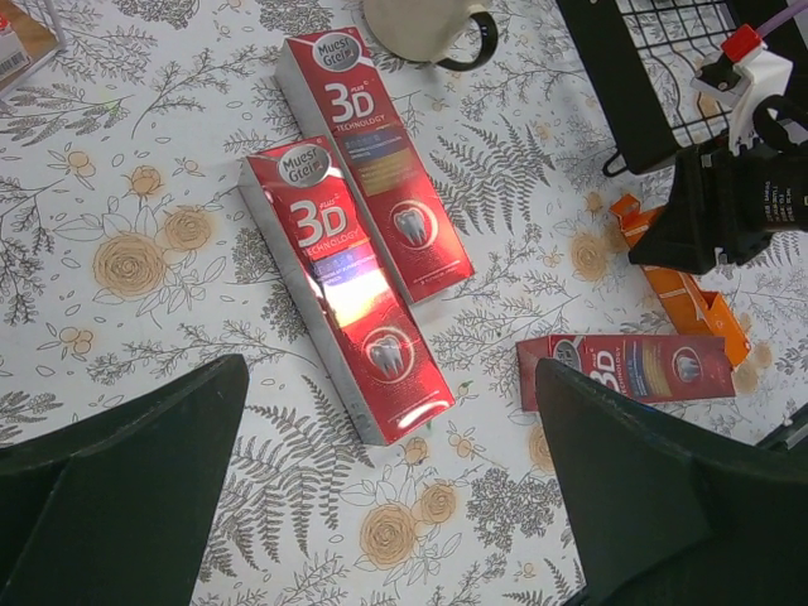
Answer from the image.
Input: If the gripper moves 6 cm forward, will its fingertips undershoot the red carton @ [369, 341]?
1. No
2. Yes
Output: 2
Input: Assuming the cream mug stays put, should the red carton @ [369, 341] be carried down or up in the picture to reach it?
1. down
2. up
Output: 2
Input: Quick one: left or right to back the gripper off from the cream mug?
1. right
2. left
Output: 2
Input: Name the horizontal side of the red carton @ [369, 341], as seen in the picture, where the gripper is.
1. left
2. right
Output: 2
